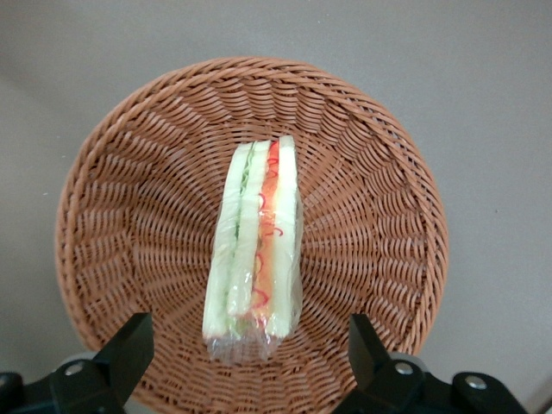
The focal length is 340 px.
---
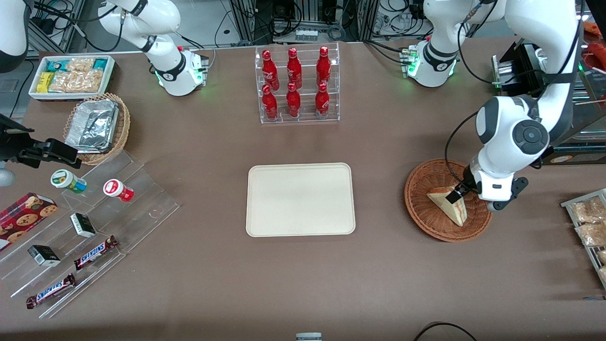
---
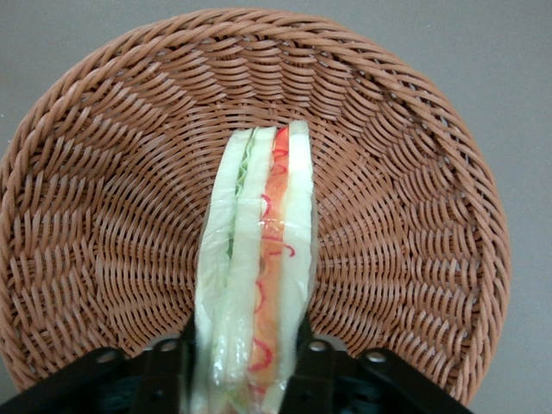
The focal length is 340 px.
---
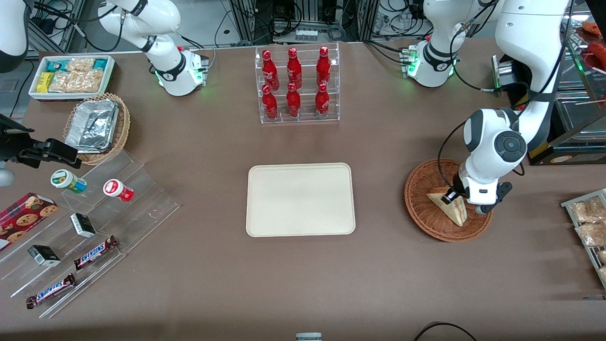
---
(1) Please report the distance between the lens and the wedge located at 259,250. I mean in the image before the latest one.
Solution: 0.138 meters
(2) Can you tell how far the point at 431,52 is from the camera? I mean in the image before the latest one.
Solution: 0.223 meters
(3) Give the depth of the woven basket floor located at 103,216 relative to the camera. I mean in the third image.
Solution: 0.227 meters
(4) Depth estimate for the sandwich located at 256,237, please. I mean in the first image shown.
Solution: 0.199 meters
